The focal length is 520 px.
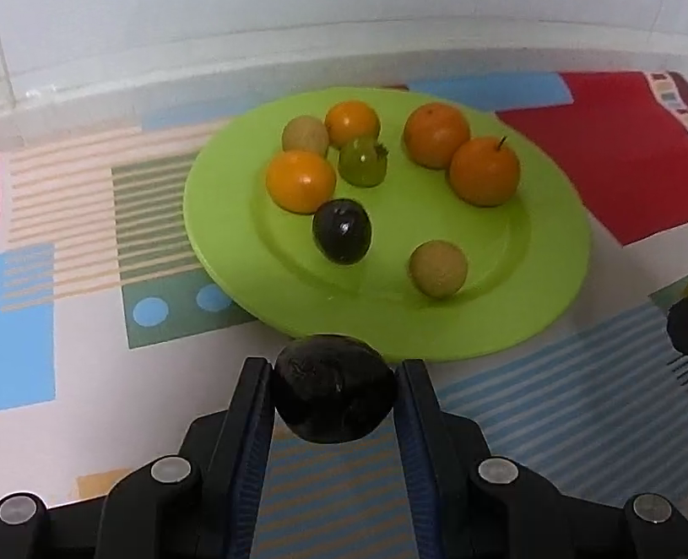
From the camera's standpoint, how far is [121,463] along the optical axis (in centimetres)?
17.6

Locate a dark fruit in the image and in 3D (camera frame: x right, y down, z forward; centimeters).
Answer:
(336, 388), at (-0.2, 2.4, 11.2)

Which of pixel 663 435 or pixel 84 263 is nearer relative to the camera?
pixel 663 435

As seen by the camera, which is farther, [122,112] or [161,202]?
[122,112]

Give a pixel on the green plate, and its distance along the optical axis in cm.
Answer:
(551,261), 24.7 cm

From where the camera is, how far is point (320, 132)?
0.287 meters

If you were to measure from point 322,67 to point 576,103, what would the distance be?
221mm

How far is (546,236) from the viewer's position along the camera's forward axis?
262mm

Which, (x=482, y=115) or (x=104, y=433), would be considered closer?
(x=104, y=433)

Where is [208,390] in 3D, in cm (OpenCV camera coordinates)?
(-5.5, 4.6, 20.3)

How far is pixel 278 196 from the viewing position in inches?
10.27

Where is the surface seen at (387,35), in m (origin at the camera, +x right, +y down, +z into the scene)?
(0.032, -0.175, 0.344)

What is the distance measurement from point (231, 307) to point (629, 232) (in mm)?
241

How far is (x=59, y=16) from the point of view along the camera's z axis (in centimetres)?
24.8

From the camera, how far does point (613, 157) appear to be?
1.144 ft

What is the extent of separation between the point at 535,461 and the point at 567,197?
15.9cm

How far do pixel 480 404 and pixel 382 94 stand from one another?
22.2 cm

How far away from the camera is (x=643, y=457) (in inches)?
7.49

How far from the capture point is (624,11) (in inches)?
15.80
